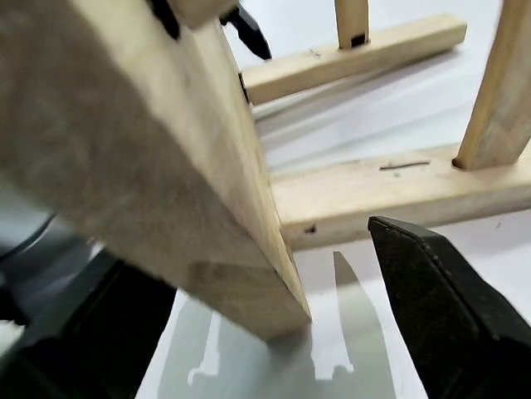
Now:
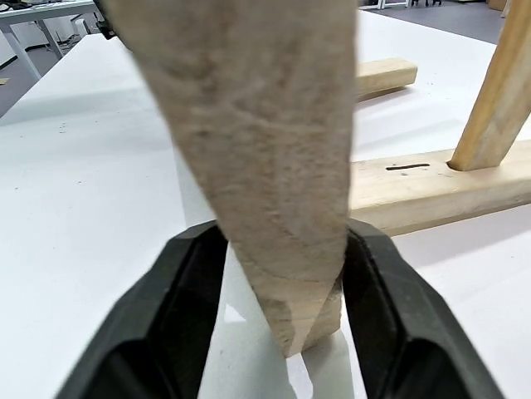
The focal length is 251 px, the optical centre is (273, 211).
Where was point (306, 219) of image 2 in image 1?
moved
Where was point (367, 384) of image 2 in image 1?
on the gripper
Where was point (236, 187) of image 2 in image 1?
moved
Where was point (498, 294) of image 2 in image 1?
out of view
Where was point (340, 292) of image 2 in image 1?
on the gripper
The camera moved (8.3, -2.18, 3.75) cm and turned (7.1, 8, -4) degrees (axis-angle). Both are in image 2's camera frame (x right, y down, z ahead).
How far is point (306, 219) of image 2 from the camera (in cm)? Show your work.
Same point in image 1: it moved, so can't triangulate
Depth ≈ 6.3 cm
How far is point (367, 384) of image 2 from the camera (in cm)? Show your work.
Same point in image 1: it moves with the camera, so can't triangulate
Depth ≈ 6.6 cm
